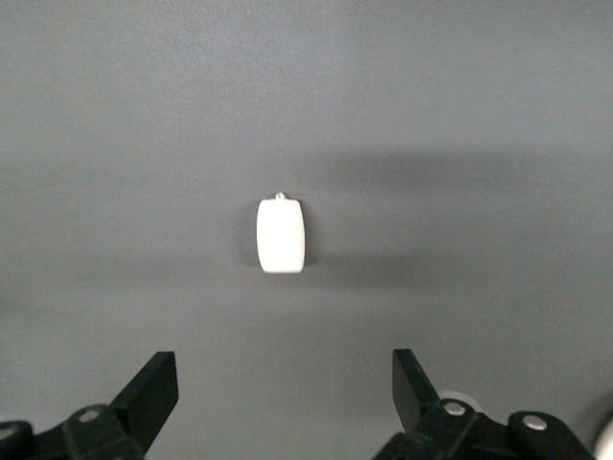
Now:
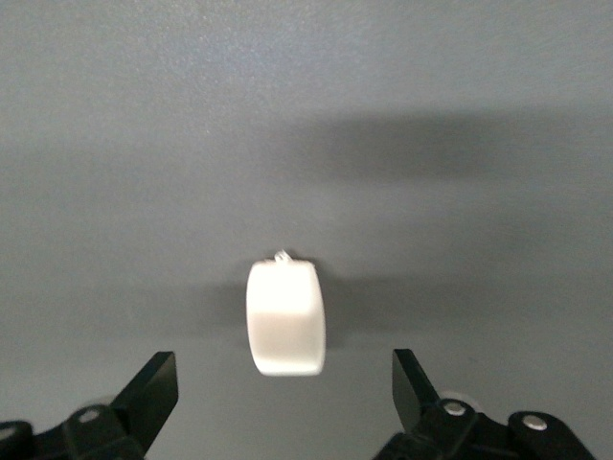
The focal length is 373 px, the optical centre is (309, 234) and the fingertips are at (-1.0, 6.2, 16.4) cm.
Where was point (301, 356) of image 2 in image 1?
[290, 260]
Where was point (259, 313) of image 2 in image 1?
[264, 229]
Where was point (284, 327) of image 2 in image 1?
[280, 239]
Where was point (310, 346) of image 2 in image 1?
[297, 253]
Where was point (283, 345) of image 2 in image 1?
[279, 251]
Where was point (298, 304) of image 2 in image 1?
[289, 224]
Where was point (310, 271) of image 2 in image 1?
[298, 206]
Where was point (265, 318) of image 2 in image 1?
[268, 233]
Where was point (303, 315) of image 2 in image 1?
[292, 232]
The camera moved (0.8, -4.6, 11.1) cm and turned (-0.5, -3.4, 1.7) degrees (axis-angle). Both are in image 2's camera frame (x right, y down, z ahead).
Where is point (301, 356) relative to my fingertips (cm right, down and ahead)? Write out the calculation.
Same point in image 1: (290, 260)
Lens distortion: small
Without the rotation = (290, 260) rotated by (0.5, 3.4, -1.7) degrees = (313, 257)
Disparity in y = 257 - 356 = -99 px
Pixels from centre = 257 - 234 = 23 px
Depth = (focal length · move down - pixels from centre · move ahead) / disparity = (373 · (-4.6) - 23 · 11.1) / (-99) = (-1715.8 - 255.3) / (-99) = -1971.1 / (-99) = 19.9 cm
Right of the camera = (x - centre x) · depth / focal length = (301 - 309) · 19.9 / 373 = -0.4 cm
Down from the camera = (y - centre y) · depth / focal length = (356 - 234) · 19.9 / 373 = 6.5 cm
Offset = (right, down, depth) - fingertips = (-0.4, 6.5, 19.9) - (-1.0, 6.2, 16.4) = (0.6, 0.3, 3.5) cm
Between the fingers? no
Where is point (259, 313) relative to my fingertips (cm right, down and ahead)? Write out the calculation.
Same point in image 1: (264, 229)
Lens distortion: small
Without the rotation = (264, 229) rotated by (0.5, 3.4, -1.7) degrees = (286, 227)
Disparity in y = 227 - 313 = -86 px
Pixels from centre = 227 - 234 = -7 px
Depth = (focal length · move down - pixels from centre · move ahead) / disparity = (373 · (-4.6) - (-7) · 11.1) / (-86) = (-1715.8 - (-77.7)) / (-86) = -1638.1 / (-86) = 19.0 cm
Right of the camera = (x - centre x) · depth / focal length = (259 - 309) · 19.0 / 373 = -2.5 cm
Down from the camera = (y - centre y) · depth / focal length = (313 - 234) · 19.0 / 373 = 4.0 cm
Offset = (right, down, depth) - fingertips = (-2.5, 4.0, 19.0) - (-1.0, 6.2, 16.4) = (-1.5, -2.2, 2.6) cm
Between the fingers? no
